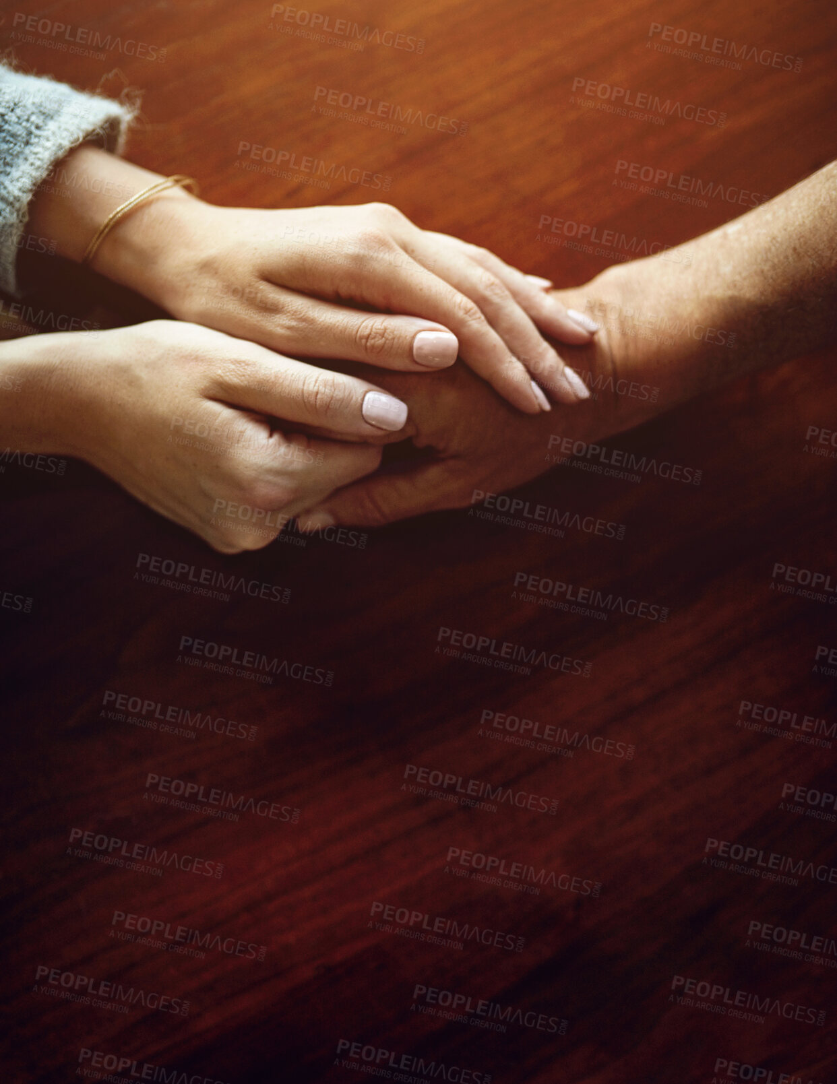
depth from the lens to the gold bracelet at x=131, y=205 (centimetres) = 32.5
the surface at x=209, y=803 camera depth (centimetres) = 33.3
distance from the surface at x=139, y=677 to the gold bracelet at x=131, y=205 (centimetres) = 20.3
